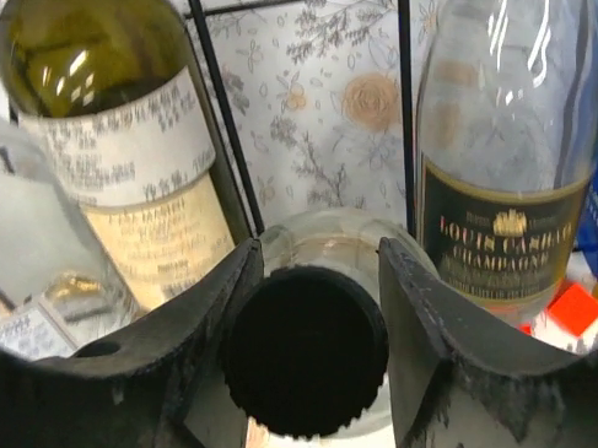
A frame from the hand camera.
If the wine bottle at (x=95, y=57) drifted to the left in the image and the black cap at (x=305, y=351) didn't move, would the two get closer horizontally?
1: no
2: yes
1
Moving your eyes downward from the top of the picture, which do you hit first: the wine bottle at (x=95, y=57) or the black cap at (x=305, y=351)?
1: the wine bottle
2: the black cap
1
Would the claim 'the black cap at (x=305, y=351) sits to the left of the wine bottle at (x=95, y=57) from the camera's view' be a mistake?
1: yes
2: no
1
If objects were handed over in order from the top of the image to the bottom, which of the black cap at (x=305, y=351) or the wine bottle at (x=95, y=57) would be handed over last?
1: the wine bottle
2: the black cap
2
